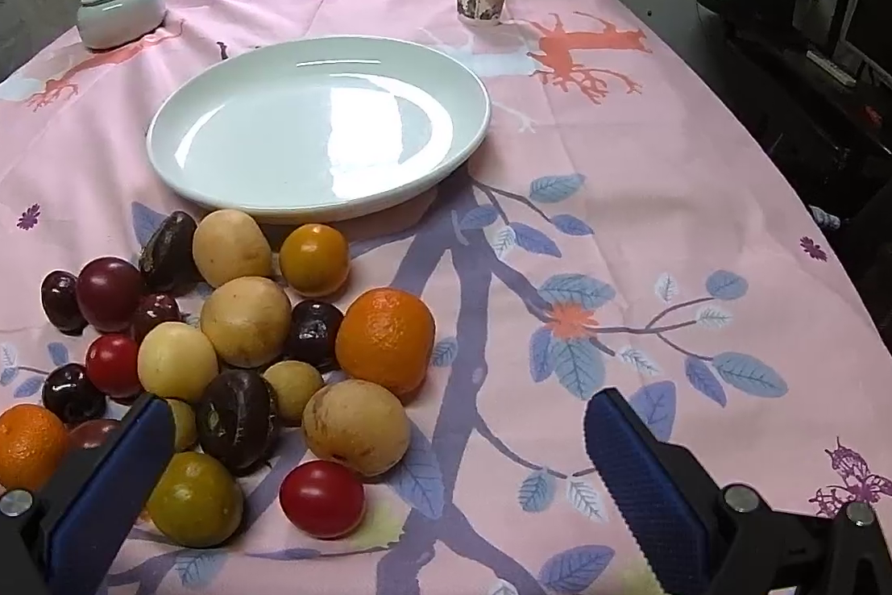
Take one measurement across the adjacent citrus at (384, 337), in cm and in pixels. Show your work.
Real size ≈ 3.9 cm
Opposite edges: (343, 321), (430, 355)
Size in pixels = √((430 − 343)² + (355 − 321)²) = 93 px
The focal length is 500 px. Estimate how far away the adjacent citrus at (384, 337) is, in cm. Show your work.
Depth = focal length × real size / size in pixels = 500 × 3.9 / 93 = 21.0 cm
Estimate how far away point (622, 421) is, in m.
0.090
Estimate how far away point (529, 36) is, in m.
0.495
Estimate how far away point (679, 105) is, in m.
0.378
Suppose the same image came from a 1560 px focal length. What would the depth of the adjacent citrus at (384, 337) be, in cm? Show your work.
Depth = focal length × real size / size in pixels = 1560 × 3.9 / 93 = 65.4 cm
